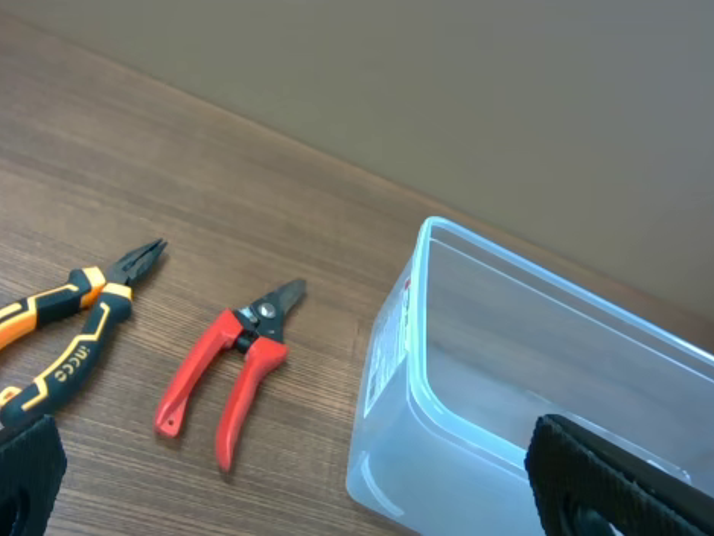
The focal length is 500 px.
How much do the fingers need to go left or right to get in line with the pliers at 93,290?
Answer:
Best guess: 4.7 in left.
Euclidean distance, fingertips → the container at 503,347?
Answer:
12.5 in, roughly.
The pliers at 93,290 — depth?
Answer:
Somewhere near 11.3 in.
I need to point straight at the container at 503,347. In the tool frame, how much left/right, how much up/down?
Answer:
The gripper should go 6.0 in right and 5.9 in down.
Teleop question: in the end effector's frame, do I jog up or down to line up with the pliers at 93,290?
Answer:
To aim directly at the pliers at 93,290, the end effector must shift, in its own frame, down.
